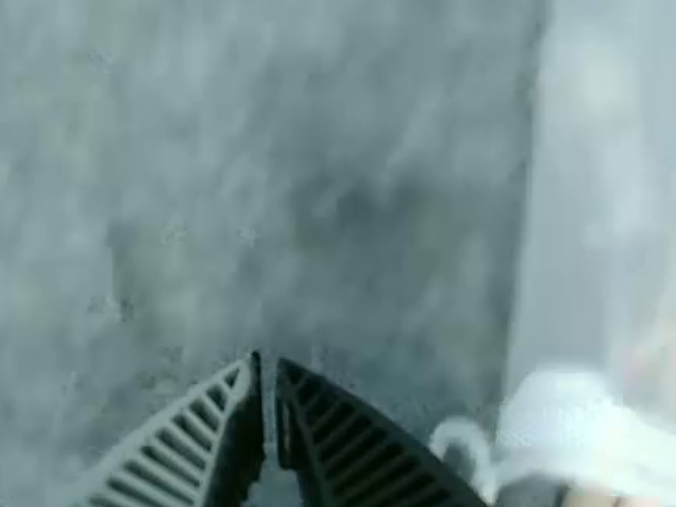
How far is it from the spot at pixel (151, 406) over to the spot at pixel (203, 240)? Report lengths in m. Tell me briefly.
Around 0.039 m, point to point.
For this image, determine the depth of the spot at pixel (151, 406). Report lengths in m. Answer in a sentence.
The depth is 0.148 m.
Depth-wise, which is further back, the spot at pixel (22, 377) or the spot at pixel (326, 123)? Answer in a sentence.
My answer is the spot at pixel (326, 123).
Next, the distance between the spot at pixel (326, 123) and the spot at pixel (106, 500). Report lengths in m. Tell me briefly.
Roughly 0.112 m.
I'd like to know the distance between the spot at pixel (368, 2) and the spot at pixel (22, 377). Report lengths in m. Answer in a sentence.
My estimate is 0.126 m.
